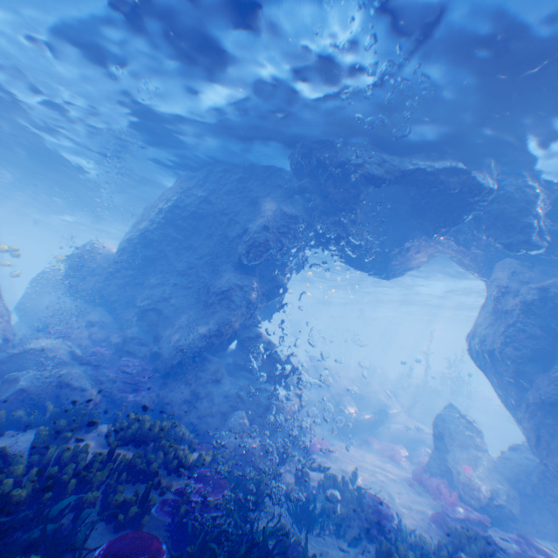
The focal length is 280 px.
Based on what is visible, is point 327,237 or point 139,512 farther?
point 327,237

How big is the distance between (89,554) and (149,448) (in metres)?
3.34

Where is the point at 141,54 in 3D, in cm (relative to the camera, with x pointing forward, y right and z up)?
(847, -417, 681)

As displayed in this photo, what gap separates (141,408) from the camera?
34.6 ft

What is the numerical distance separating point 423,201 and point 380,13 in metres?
6.35

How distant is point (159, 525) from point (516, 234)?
13.5 meters

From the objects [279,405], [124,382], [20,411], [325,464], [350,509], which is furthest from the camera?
[325,464]

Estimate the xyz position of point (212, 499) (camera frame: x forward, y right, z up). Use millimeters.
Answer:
(5625, -1345, -4438)

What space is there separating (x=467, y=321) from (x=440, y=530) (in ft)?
143

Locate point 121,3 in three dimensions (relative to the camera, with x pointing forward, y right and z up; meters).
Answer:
(7.14, -4.03, 7.04)

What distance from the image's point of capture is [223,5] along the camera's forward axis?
6.72 metres

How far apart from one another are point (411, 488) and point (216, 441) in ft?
29.2

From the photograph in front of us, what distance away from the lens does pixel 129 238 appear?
1486 centimetres

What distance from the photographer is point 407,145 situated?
9.99 metres

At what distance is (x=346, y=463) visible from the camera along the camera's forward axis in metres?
13.6

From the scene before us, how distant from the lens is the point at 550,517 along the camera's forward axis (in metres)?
10.5

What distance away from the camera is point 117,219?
26469mm

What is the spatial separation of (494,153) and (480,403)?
3789cm

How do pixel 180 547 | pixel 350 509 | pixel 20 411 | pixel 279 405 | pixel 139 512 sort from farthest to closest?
pixel 279 405 → pixel 350 509 → pixel 20 411 → pixel 139 512 → pixel 180 547

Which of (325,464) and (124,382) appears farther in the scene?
(325,464)

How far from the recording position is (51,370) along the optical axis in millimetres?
9102

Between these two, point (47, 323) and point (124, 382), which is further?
point (47, 323)

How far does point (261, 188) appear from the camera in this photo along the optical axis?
13.0 m
